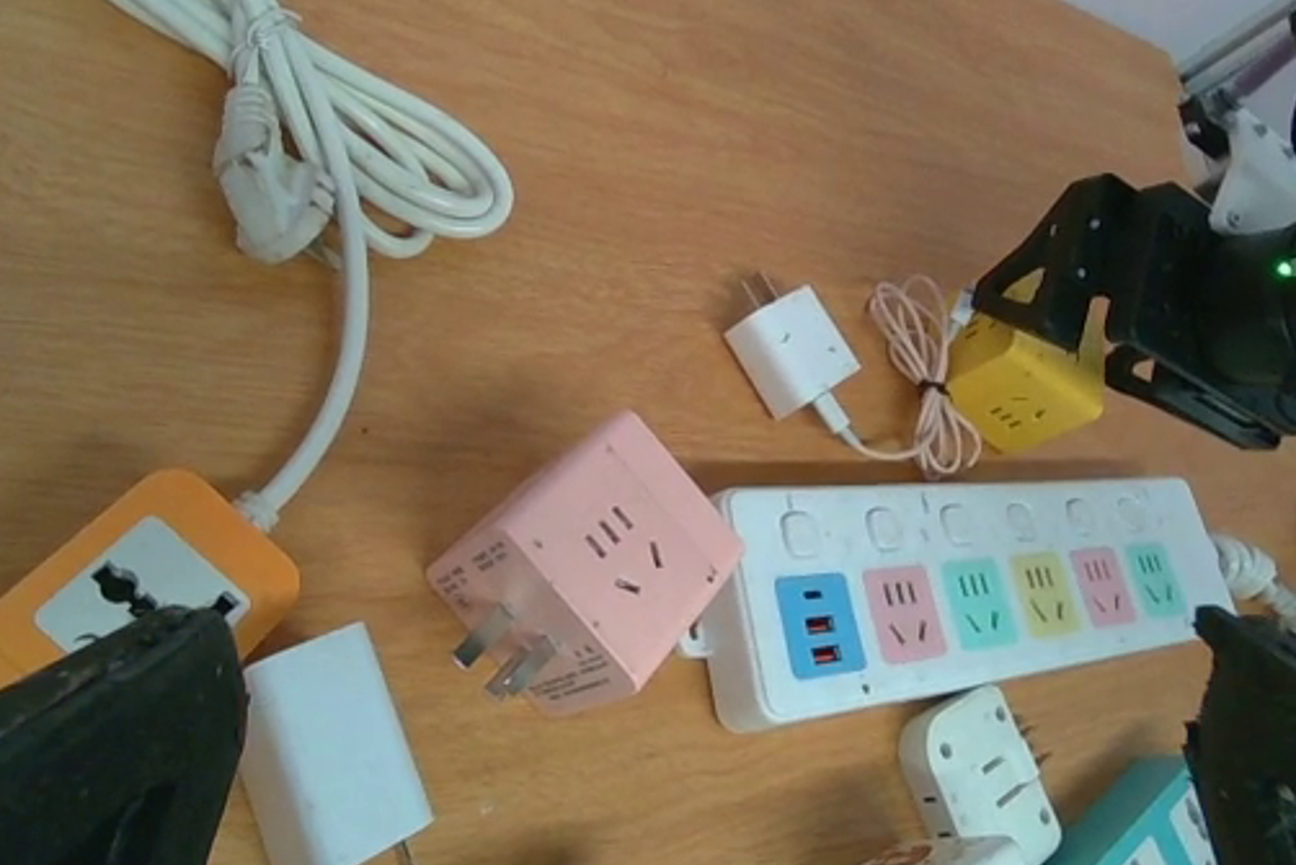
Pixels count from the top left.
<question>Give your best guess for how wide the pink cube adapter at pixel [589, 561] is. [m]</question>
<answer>Around 0.078 metres</answer>
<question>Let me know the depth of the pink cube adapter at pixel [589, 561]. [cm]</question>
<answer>Around 27.4 centimetres</answer>
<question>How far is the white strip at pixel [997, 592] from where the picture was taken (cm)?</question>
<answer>Around 40.4 centimetres</answer>
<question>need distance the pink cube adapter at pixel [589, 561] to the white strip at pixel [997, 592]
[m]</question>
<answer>Around 0.202 metres</answer>
